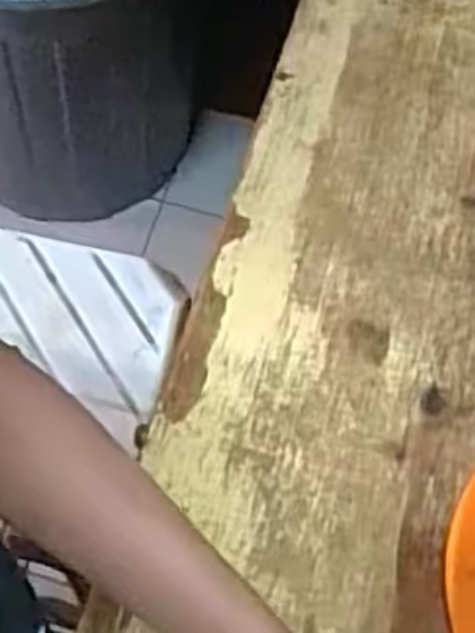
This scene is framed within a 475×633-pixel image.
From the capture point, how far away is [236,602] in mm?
454

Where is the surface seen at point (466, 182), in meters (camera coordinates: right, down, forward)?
(0.171, -0.100, 0.733)

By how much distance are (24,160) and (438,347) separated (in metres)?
0.794

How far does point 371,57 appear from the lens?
77.7 cm

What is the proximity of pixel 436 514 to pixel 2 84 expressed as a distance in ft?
2.761

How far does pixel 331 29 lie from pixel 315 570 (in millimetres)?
427

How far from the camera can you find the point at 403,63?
2.545 feet

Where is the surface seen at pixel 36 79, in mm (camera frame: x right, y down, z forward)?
(-253, -299, 1212)

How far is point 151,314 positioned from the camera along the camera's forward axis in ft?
3.161

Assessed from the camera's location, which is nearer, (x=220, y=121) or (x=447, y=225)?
(x=447, y=225)

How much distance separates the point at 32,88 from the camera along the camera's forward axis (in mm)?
1223

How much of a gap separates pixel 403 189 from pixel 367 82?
0.101 meters

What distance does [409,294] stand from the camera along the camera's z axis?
689mm

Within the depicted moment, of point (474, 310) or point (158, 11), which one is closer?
point (474, 310)

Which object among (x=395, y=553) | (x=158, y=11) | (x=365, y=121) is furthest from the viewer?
(x=158, y=11)

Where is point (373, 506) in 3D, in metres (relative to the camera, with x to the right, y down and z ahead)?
(0.083, 0.114, 0.623)

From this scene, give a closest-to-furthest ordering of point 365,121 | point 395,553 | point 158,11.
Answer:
point 395,553, point 365,121, point 158,11

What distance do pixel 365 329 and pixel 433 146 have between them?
166 mm

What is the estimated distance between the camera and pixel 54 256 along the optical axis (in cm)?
97.4

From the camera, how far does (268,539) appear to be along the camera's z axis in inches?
23.93

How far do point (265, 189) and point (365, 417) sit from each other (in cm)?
17.9

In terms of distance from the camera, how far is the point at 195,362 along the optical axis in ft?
2.153

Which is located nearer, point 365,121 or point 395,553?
point 395,553
